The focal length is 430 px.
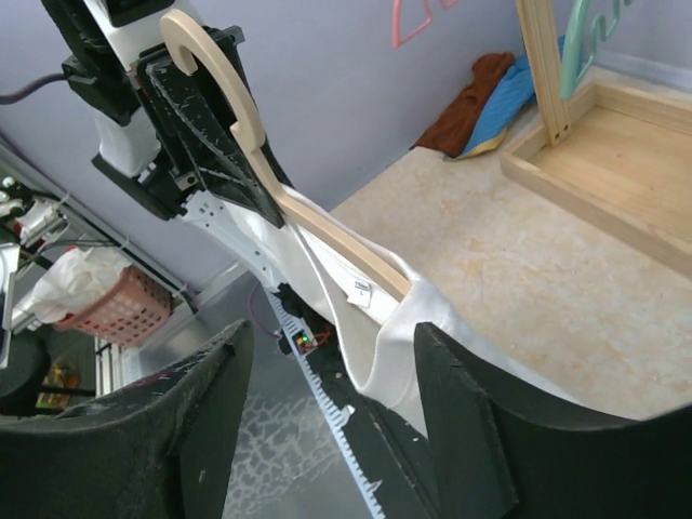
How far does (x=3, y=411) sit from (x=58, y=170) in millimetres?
1307

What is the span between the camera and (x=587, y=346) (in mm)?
580

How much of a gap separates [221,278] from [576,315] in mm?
746

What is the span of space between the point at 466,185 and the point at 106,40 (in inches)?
26.40

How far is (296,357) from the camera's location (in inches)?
30.91

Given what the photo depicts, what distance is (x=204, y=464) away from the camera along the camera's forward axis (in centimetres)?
9.9

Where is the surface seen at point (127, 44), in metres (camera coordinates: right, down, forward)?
(-0.152, -0.151, 0.290)

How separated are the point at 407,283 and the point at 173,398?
5.54 inches

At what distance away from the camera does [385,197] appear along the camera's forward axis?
0.930 metres

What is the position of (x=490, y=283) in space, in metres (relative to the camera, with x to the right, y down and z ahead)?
(0.239, 0.034, 0.701)

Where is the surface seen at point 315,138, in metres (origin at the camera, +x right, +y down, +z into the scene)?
(-0.067, -0.270, 0.922)

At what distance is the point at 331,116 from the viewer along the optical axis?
2.974 feet

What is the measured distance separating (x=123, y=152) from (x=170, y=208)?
101mm

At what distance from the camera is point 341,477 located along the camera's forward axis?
2.046ft

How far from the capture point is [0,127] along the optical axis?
671mm

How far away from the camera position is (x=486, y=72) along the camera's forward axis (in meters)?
0.935

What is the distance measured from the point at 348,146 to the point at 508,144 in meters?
0.344

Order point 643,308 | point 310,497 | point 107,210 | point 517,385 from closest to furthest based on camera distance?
point 517,385
point 643,308
point 310,497
point 107,210

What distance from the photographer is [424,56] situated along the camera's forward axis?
0.914 metres

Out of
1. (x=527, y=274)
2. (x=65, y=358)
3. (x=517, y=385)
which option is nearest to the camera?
(x=517, y=385)

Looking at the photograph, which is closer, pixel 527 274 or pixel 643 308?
pixel 643 308

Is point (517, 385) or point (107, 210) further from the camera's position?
point (107, 210)

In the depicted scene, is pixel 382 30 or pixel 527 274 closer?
pixel 527 274
